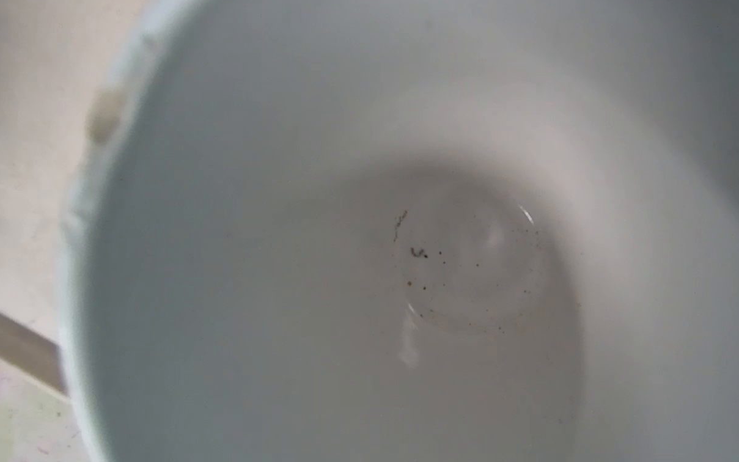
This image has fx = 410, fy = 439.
If I drew a straight line from the surface at <32, 170> to the surface at <110, 5>, how long would it be? In mm, please.
=> 64 mm
i need the depth for the surface at <32, 170>
In mm, please.
=> 183 mm
From where this photo was taken, how far away is the surface at <2, 93>? In mm, please.
=> 185 mm
Estimate the real-world distance between the surface at <36, 182> and the surface at <38, 286>. In mm, please.
=> 37 mm
From the viewpoint of this shot, is the surface at <119, 18> under 90 mm away?
=> No
Can you tell how far the surface at <38, 286> is from the camera? In mm, please.
=> 185 mm
What's the distance from my viewpoint to the surface at <110, 5>? In mm, please.
=> 172 mm
